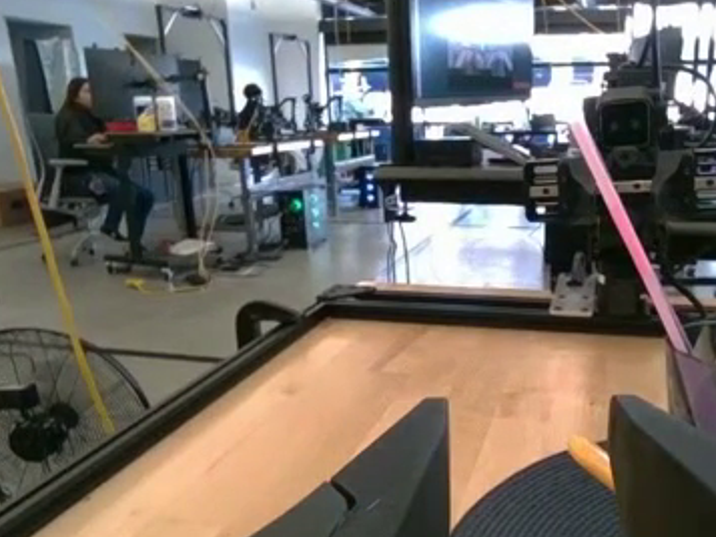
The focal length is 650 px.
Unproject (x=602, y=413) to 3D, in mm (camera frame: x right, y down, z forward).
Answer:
(208, 124, 522)

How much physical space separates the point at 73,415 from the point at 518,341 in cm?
140.9

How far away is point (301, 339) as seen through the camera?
0.759m

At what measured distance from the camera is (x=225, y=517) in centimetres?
42.9

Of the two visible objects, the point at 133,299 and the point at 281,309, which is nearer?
the point at 281,309

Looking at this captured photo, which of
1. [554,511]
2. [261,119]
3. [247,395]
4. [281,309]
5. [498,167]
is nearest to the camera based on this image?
[554,511]

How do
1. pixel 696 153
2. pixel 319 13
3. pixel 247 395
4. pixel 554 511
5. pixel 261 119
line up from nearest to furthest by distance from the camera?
1. pixel 554 511
2. pixel 696 153
3. pixel 247 395
4. pixel 261 119
5. pixel 319 13

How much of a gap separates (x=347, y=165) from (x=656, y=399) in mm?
4993

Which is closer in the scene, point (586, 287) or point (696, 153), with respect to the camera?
point (696, 153)

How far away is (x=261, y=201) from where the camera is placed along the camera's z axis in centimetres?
490.7

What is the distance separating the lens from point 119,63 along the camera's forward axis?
14.035ft

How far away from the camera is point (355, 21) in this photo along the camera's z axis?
211.72 inches

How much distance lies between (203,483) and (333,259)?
14.166ft

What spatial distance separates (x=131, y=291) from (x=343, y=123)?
2.063 metres

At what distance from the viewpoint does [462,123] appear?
1217 millimetres

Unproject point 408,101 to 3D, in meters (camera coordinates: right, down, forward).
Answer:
(0.093, -0.295, 1.169)

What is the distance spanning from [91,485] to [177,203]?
14.643 feet

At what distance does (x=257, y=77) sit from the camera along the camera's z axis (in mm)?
5532

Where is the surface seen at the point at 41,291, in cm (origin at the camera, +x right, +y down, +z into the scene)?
(-186.6, 14.9, 423.1)

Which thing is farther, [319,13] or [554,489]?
[319,13]

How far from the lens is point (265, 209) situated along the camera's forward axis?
490.0 centimetres

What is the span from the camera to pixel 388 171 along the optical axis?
4.070ft

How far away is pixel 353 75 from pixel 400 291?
188.63 inches
